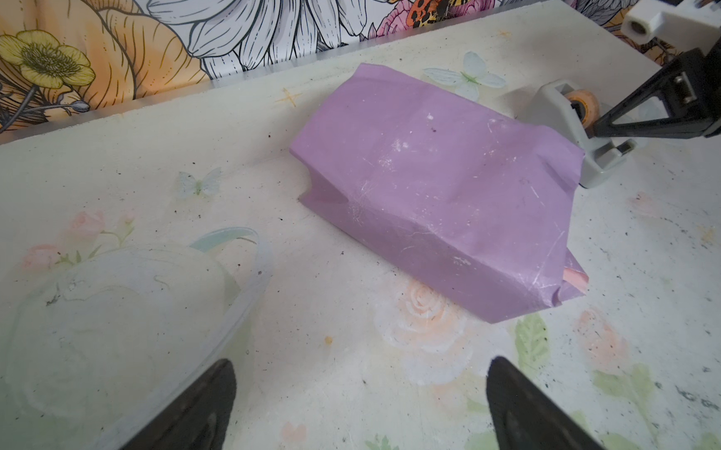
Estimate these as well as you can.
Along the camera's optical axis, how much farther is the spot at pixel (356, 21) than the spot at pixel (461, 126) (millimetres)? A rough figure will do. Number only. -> 183
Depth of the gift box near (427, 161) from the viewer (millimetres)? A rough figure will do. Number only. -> 215
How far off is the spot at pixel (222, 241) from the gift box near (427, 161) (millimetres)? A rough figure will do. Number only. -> 190
